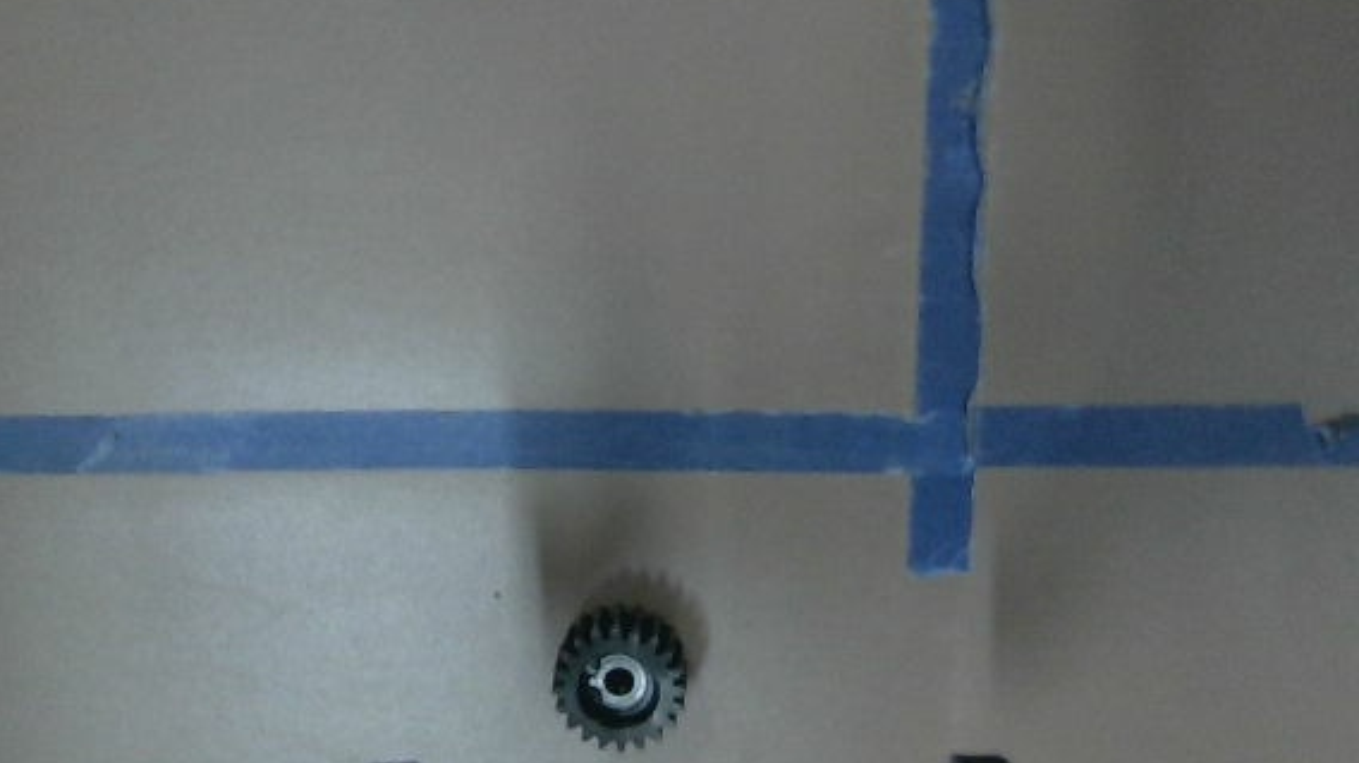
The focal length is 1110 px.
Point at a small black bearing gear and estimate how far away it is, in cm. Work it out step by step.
Pixel: (623, 678)
Edges: (619, 606), (619, 747)
Apparent span = 747 − 606 = 141 px
Actual span ≈ 2.2 cm
Depth = focal length × actual span / apparent span = 1110 × 2.2 / 141 = 17.3 cm
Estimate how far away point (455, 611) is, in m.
0.19
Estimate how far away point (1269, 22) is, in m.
0.16
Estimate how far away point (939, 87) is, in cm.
16.8
